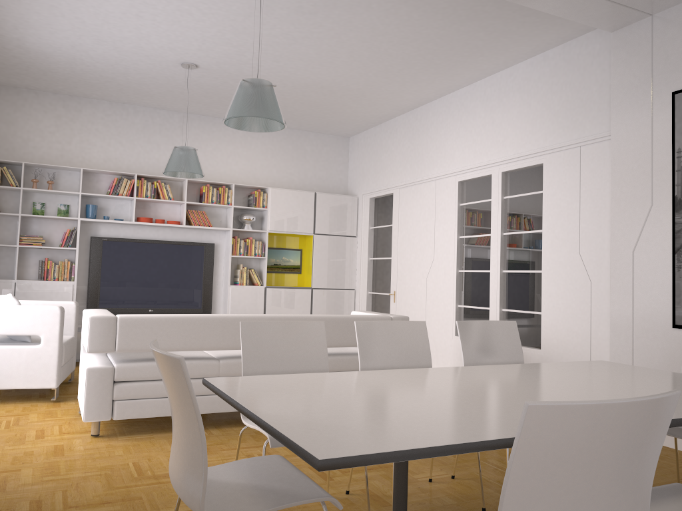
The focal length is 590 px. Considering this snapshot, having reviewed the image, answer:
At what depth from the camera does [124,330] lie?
4.16m

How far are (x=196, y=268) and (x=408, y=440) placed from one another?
7.16 meters

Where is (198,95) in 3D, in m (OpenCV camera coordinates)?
(-1.86, -1.94, 7.73)

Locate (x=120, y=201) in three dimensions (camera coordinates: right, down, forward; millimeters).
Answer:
(-3012, -573, 8079)

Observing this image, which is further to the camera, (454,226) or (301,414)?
(454,226)

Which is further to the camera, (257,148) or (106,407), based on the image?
(257,148)

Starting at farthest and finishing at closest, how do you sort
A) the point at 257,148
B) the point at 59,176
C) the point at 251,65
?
1. the point at 257,148
2. the point at 59,176
3. the point at 251,65

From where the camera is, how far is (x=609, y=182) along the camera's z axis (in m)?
5.15

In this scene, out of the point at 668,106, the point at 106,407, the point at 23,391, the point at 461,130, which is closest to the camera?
the point at 106,407

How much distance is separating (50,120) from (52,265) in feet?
6.43

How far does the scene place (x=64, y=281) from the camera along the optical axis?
7.47 metres

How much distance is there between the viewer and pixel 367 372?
2.78m

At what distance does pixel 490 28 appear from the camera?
17.8ft

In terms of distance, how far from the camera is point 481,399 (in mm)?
2231

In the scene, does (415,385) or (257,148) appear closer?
(415,385)

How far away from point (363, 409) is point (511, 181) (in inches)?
189

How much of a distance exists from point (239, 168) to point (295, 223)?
3.89 feet

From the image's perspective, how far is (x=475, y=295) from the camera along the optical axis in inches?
265

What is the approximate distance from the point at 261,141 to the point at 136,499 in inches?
265

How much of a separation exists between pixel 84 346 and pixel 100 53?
11.7 ft

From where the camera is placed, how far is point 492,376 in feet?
9.19

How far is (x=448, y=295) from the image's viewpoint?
280 inches

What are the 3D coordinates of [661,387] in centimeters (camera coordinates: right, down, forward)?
(143, 65, 264)
